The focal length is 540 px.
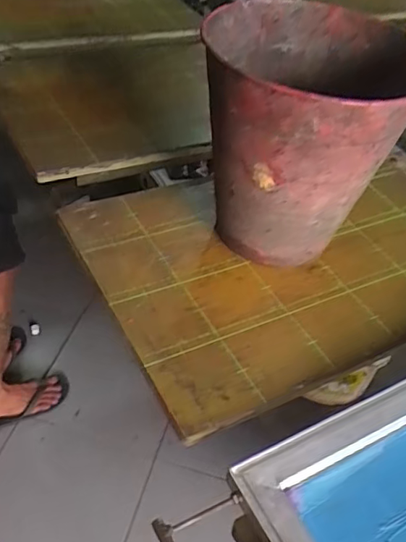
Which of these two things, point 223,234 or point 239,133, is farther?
point 223,234

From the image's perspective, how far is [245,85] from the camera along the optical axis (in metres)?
0.54

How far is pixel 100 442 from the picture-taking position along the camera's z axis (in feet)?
5.11

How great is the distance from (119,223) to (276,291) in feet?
0.80

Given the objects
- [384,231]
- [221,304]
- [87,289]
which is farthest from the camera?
[87,289]

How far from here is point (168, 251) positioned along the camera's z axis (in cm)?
74.5

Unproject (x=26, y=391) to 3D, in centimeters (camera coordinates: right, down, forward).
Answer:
(-49.8, 34.1, 151.5)

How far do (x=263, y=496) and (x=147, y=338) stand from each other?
22.3 centimetres

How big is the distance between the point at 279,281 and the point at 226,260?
0.08 meters

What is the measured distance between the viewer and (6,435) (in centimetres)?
152.2

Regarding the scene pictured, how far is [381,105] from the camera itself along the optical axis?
0.51m

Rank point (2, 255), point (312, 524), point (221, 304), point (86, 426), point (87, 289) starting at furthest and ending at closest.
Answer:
1. point (87, 289)
2. point (86, 426)
3. point (2, 255)
4. point (221, 304)
5. point (312, 524)

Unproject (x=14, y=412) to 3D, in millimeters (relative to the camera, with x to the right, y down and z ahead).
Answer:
(-532, 400, 1512)

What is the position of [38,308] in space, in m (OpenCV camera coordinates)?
(-0.602, 0.138, 1.977)

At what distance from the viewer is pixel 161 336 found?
62.8 cm

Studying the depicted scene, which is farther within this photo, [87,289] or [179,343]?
[87,289]

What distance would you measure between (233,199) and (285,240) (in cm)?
8.5

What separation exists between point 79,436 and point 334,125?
129.1cm

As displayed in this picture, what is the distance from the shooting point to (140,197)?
81.6 cm

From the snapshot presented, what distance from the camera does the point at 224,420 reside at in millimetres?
559

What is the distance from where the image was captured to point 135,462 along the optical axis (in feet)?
5.08

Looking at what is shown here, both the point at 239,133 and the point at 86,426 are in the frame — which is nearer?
the point at 239,133

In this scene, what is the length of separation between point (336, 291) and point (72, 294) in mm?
1419
